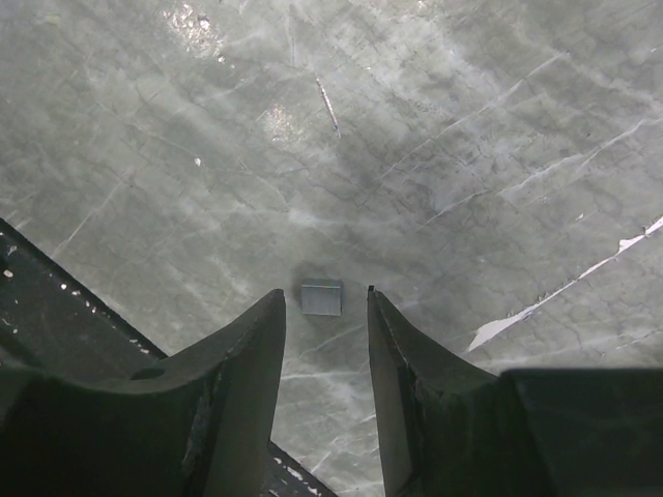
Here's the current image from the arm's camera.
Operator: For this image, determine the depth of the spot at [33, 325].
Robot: Depth: 0.183 m.
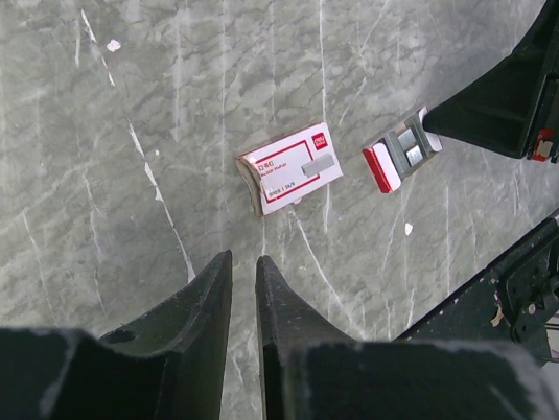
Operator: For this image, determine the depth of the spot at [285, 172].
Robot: Depth: 0.257 m.
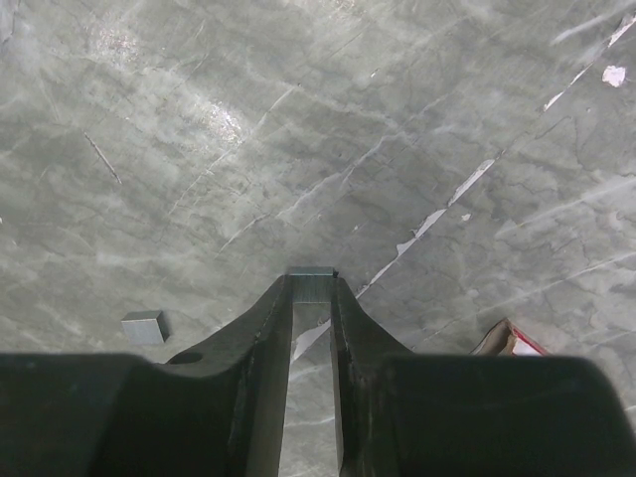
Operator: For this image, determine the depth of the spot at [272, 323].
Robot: Depth: 0.098 m.
